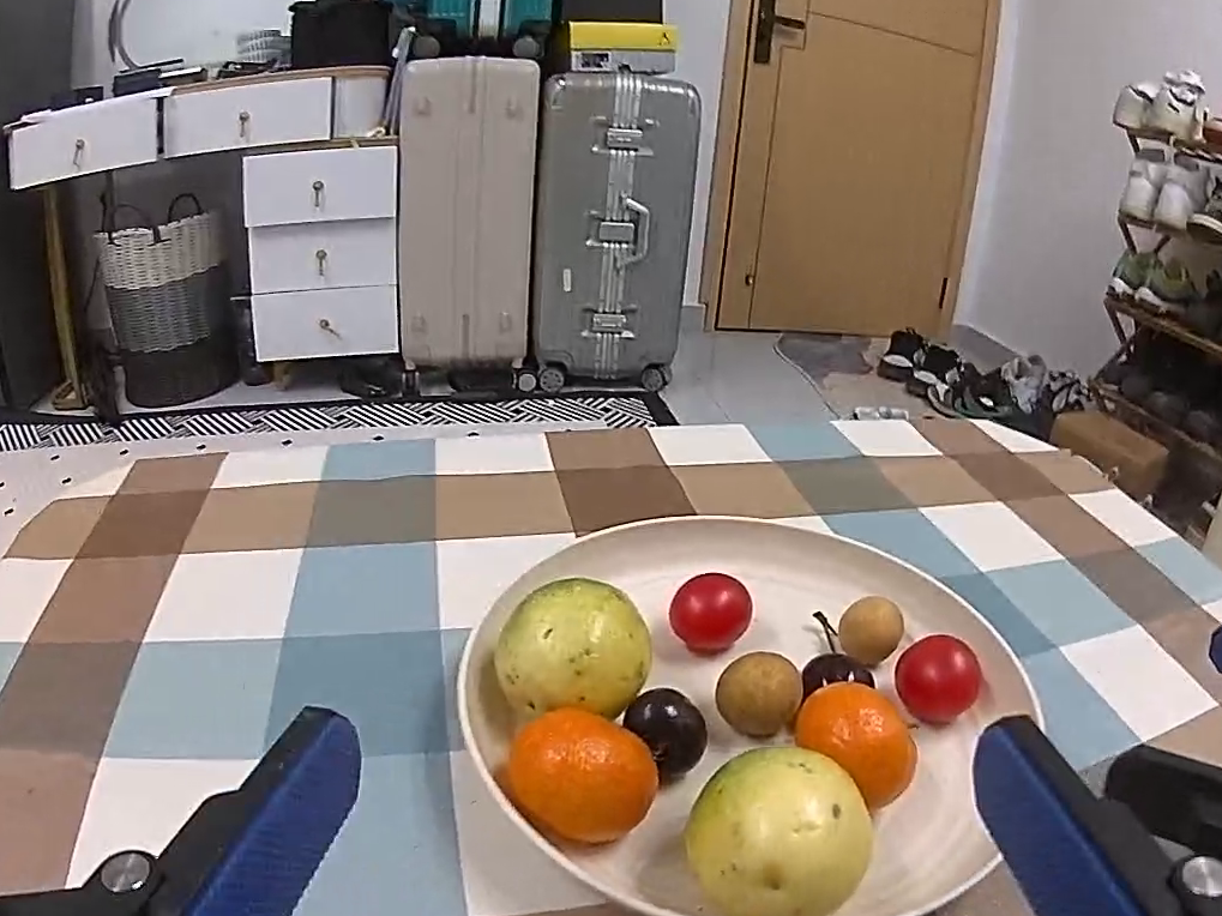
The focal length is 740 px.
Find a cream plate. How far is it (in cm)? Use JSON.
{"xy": [935, 850], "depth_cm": 19.8}
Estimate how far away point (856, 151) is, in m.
2.060
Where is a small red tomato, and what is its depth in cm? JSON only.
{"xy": [709, 612], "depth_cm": 26.2}
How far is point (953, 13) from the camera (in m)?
1.864
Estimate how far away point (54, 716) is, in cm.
19.2
